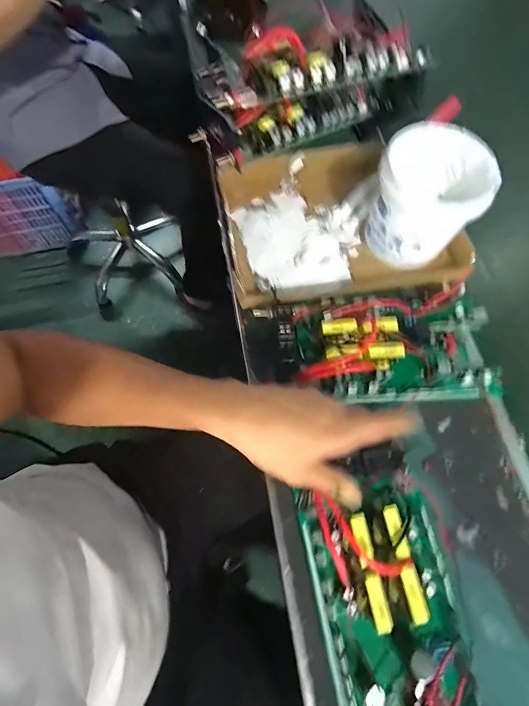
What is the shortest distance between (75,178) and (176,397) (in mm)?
857

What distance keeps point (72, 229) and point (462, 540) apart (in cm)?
146.7

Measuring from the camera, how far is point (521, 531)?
0.359 metres

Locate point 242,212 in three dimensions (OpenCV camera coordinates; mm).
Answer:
(-32, -205, 505)

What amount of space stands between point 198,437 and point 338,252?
37.8cm

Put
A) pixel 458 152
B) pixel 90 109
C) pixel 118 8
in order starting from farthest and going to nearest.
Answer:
pixel 118 8
pixel 90 109
pixel 458 152

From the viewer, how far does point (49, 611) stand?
0.249m

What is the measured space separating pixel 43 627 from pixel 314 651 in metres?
0.230

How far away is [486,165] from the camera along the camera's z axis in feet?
1.275

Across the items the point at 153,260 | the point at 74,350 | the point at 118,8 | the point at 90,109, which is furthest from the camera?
the point at 118,8

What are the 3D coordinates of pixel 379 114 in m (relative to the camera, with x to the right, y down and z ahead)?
(0.186, -0.386, 0.561)

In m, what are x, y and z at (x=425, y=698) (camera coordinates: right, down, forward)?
(0.136, 0.290, 0.291)

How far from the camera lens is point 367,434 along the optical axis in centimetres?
28.1

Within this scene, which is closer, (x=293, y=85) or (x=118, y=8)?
(x=293, y=85)

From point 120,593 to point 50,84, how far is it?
0.906 m

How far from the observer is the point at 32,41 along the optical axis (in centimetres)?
65.1

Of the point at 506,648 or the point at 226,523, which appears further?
the point at 226,523

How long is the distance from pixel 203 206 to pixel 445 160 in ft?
3.023

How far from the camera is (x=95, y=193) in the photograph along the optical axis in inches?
38.62

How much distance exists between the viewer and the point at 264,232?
49.4cm

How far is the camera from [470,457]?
0.389 metres

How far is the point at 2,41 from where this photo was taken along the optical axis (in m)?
0.519

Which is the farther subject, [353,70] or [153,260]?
[153,260]
